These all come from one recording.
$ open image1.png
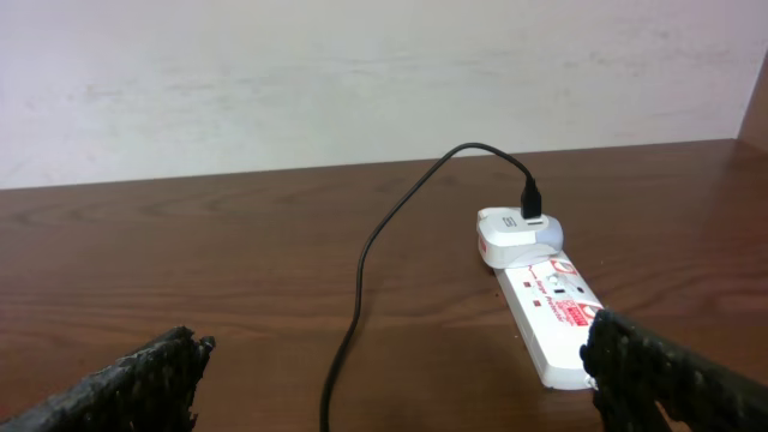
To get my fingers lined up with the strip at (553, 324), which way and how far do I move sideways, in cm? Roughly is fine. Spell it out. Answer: Right by thirteen centimetres
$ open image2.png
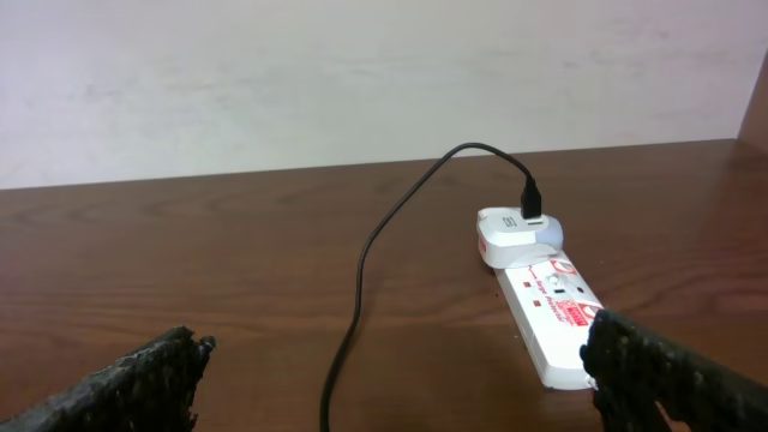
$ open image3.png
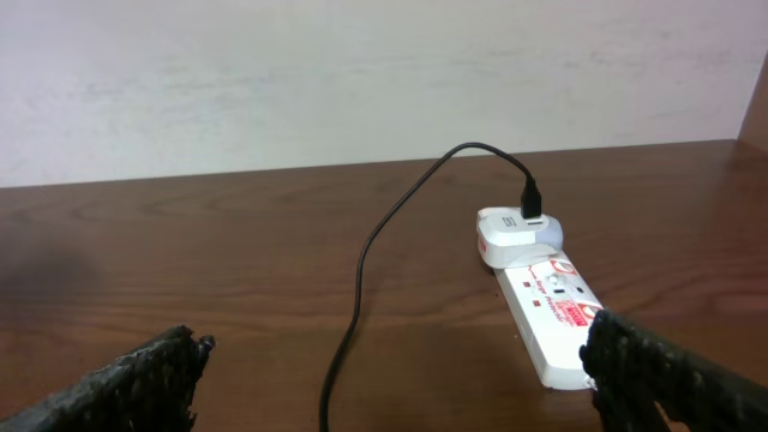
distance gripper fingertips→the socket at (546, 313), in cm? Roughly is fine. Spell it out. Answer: Twenty-four centimetres
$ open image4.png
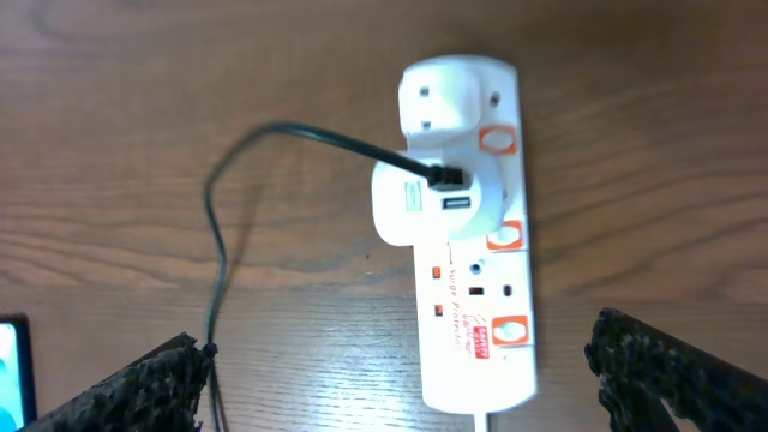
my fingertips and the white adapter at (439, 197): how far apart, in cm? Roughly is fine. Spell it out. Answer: Eleven centimetres
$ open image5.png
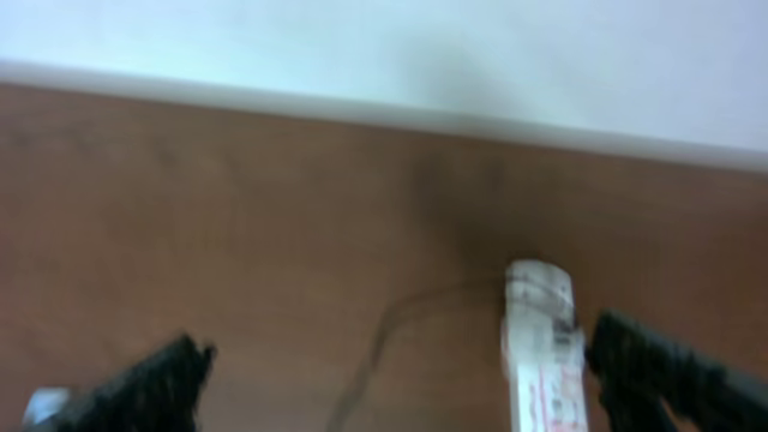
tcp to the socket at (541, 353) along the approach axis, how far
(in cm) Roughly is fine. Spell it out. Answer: Nineteen centimetres
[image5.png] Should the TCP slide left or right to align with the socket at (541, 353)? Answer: Right
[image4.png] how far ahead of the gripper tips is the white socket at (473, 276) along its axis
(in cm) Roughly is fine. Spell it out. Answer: Twelve centimetres
